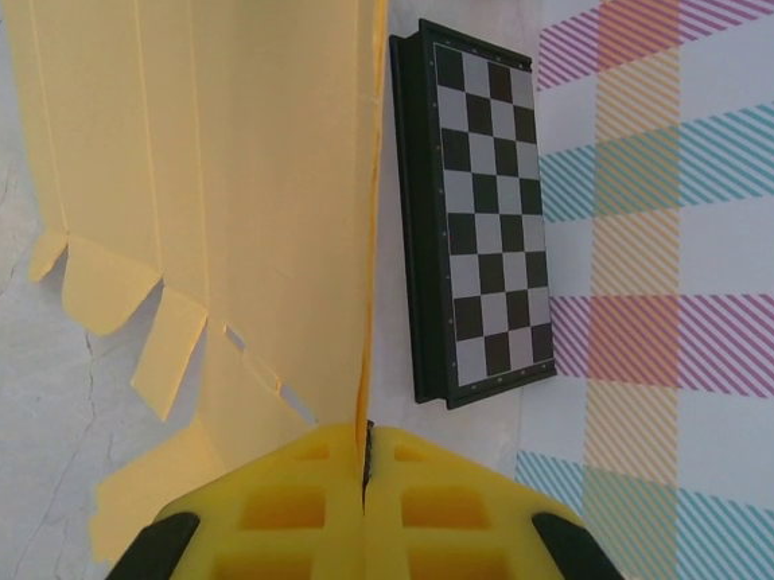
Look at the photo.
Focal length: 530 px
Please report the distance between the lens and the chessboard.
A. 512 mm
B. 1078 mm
A. 512 mm
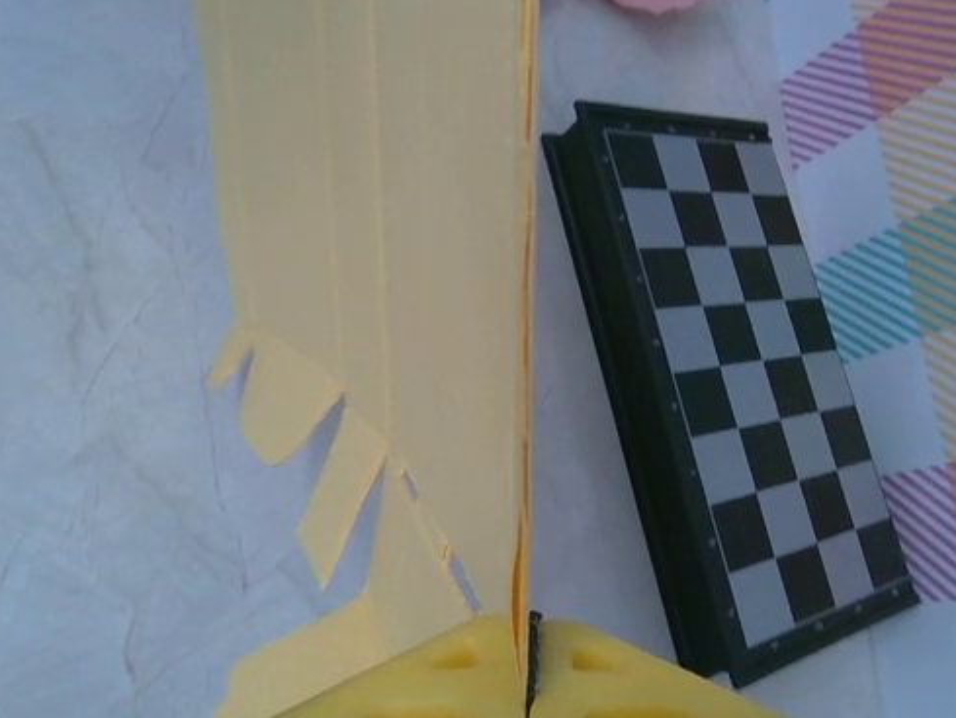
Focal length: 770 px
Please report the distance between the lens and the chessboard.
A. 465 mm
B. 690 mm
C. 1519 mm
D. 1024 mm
A. 465 mm
